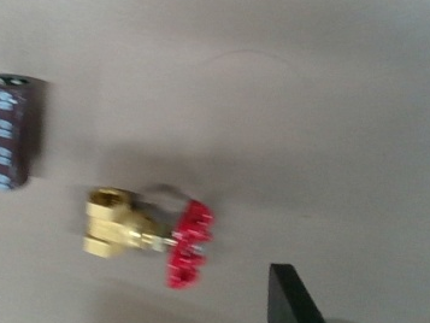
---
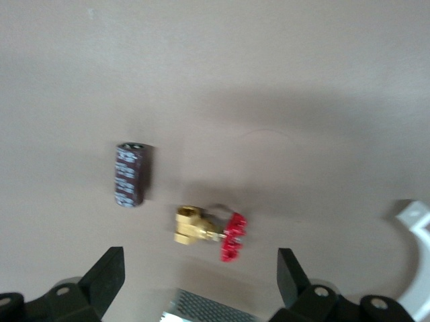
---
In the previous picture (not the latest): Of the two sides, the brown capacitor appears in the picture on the left.
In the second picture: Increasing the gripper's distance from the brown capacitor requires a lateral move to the right.
